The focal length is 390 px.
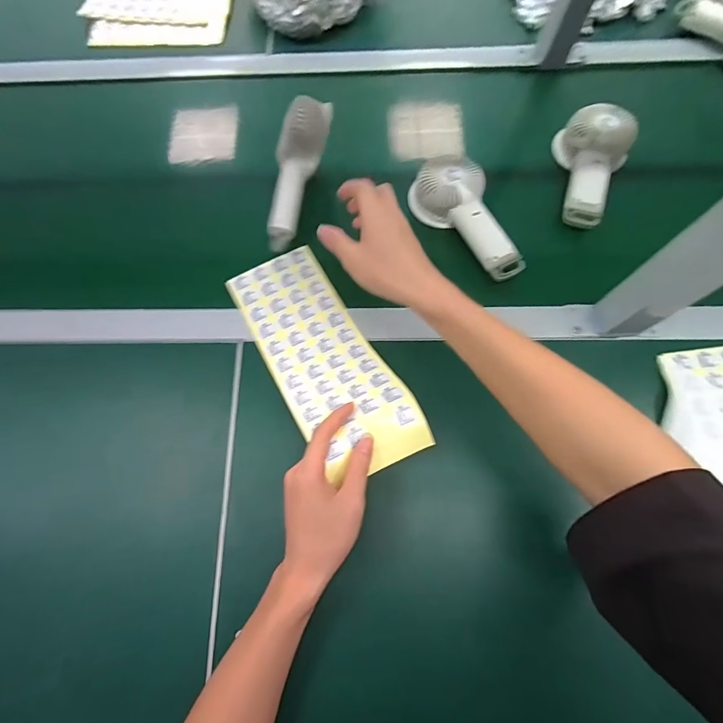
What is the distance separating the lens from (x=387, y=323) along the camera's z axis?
0.499 meters

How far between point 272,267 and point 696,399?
0.490 m

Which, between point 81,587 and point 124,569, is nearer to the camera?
point 81,587

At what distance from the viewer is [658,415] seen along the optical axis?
1.428 feet

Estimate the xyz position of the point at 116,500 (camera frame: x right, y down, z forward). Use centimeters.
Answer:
(-70.7, 40.2, 103.2)

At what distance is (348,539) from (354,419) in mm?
109

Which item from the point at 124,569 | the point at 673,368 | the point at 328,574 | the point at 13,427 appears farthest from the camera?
the point at 124,569

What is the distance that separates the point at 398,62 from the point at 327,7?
135 millimetres

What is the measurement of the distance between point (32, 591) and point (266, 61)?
121.6 centimetres

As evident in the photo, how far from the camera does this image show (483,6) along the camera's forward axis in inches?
30.49

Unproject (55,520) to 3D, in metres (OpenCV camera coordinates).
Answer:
(-0.802, 0.416, 0.924)

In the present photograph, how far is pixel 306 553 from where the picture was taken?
312mm

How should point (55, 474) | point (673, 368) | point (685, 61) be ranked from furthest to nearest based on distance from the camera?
point (55, 474) → point (685, 61) → point (673, 368)

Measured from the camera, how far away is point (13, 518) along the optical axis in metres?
0.838

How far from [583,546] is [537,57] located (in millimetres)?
684

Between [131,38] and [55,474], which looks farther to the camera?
[55,474]

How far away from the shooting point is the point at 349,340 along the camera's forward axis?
0.451 m

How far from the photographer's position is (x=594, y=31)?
0.668 meters

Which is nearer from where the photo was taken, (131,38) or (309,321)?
(309,321)

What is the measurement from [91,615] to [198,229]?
100.2cm

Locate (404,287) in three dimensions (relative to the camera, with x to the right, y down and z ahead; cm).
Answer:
(3.4, -6.2, 34.6)

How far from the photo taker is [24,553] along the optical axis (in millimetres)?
839

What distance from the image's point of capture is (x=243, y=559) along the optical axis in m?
0.397
